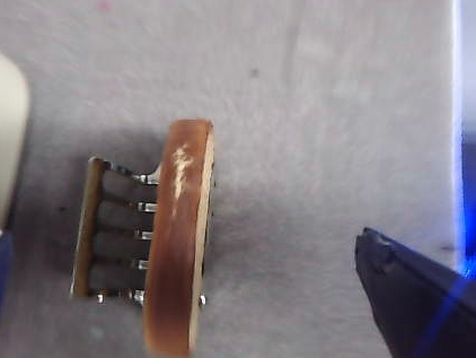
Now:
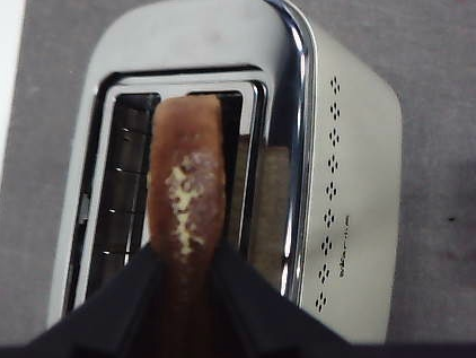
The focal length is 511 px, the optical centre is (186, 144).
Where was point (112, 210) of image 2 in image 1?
out of view
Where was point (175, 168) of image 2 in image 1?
moved
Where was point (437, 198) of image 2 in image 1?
[53, 188]
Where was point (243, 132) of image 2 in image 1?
out of view
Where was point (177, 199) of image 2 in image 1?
moved
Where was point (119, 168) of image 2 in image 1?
out of view
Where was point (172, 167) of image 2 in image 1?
moved
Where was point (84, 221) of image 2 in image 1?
out of view
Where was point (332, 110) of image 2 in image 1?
out of view
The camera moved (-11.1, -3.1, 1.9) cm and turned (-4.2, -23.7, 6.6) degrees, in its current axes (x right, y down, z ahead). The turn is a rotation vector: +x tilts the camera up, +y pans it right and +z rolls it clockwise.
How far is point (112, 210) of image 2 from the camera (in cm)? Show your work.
In image 1: out of view, so can't triangulate
Estimated depth ≈ 31.4 cm
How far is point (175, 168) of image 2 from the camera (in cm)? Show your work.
In image 1: it moved, so can't triangulate
Estimated depth ≈ 11.2 cm
